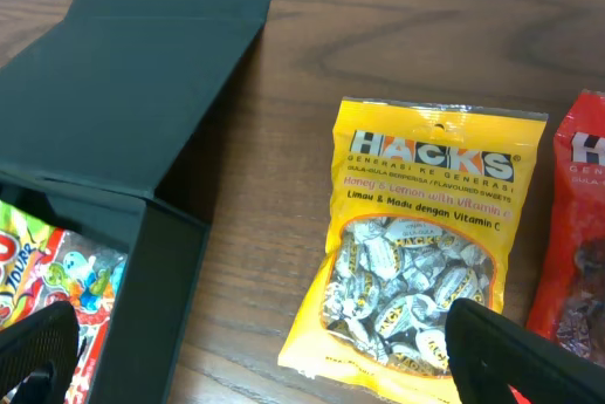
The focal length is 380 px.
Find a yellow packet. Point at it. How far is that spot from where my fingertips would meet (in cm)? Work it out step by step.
Where the fingertips would meet: at (255, 330), depth ~ 9.5 cm
Yellow packet: at (435, 162), depth ~ 21.5 cm
Ahead = object depth - fingertip depth = 21.5 - 9.5 = 12.0 cm
Right of the fingertips ~ 10.2 cm
Down from the fingertips ~ -5.1 cm
Distance = sqrt(ahead**2 + right**2 + down**2) = sqrt(12.0**2 + 10.2**2 + (-5.1)**2) = 16.6 cm
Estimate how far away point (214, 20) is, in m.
0.31
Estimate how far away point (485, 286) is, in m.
0.19
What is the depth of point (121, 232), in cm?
27.9
